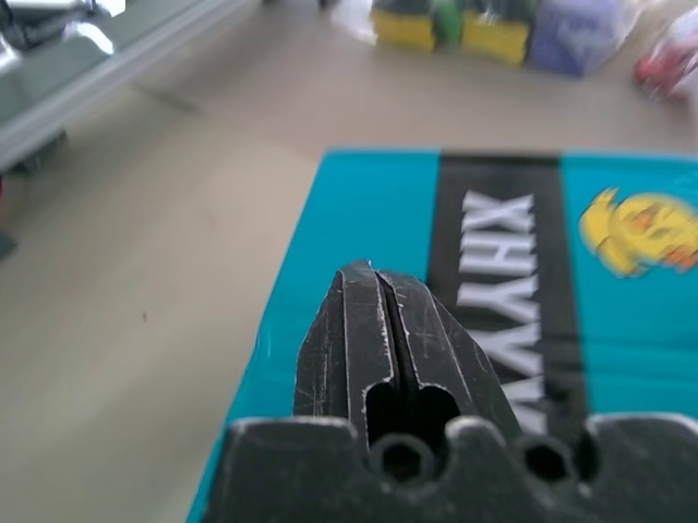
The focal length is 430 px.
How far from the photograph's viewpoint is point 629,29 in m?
0.357

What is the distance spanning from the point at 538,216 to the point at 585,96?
0.841 ft

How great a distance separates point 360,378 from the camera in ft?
0.207

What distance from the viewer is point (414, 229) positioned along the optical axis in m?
0.150

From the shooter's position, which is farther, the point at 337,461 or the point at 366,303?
the point at 366,303

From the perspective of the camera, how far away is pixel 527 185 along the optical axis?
14.5 cm

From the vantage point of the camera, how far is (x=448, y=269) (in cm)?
13.1

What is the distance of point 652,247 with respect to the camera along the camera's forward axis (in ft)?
0.406

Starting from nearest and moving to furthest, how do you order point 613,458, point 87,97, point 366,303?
point 613,458 < point 366,303 < point 87,97

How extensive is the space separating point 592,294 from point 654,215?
0.031m

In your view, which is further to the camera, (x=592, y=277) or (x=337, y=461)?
(x=592, y=277)

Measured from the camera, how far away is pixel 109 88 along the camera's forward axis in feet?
1.087

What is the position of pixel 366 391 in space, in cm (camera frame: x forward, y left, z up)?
(6.1, -0.3, -1.9)

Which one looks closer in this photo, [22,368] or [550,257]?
[550,257]

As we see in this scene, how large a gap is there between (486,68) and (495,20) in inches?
1.45

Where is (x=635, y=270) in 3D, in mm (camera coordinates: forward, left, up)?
(125, -84, -3)

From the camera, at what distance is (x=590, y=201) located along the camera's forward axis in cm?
13.5

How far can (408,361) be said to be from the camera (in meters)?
0.067

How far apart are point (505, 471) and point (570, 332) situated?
87mm

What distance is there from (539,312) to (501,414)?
66mm

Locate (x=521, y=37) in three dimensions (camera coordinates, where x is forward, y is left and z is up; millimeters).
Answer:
(351, -144, 183)

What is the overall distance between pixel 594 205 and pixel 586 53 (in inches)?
10.71

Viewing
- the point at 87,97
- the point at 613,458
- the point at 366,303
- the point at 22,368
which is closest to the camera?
the point at 613,458
